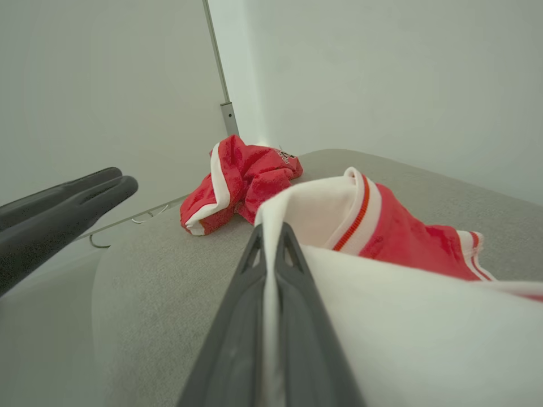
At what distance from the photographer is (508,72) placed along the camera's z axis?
1.247ft

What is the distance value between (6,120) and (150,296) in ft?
2.672

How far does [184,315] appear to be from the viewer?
9.69 inches

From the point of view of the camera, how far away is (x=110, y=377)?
0.717 ft

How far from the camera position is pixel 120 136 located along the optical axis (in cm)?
92.9

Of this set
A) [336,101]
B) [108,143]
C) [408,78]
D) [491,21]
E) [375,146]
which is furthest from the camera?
[108,143]

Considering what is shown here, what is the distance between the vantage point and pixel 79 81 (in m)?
0.821

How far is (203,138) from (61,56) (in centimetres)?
47.3

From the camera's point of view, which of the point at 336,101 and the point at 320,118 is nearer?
the point at 336,101

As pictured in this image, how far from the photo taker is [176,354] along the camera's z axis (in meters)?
0.217

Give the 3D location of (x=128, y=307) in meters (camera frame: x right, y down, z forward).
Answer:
(-0.135, 0.099, 0.266)

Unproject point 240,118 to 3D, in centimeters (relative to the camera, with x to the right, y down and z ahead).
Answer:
(-12.1, -33.7, 110.9)

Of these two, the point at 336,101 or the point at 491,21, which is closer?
the point at 491,21

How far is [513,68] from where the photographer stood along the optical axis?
0.373 metres

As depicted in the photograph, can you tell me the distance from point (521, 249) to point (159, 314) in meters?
0.364

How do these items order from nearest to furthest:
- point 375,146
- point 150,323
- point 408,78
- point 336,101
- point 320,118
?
point 150,323 → point 408,78 → point 375,146 → point 336,101 → point 320,118

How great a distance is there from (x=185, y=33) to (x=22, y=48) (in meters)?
0.445

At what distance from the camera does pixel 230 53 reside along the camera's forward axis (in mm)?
1018

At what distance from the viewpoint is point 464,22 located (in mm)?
406

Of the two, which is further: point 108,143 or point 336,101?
point 108,143

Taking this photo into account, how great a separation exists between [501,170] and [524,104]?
0.343 feet

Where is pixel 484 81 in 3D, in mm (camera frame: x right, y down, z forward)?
(331, -191, 409)

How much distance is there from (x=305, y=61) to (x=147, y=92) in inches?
21.10
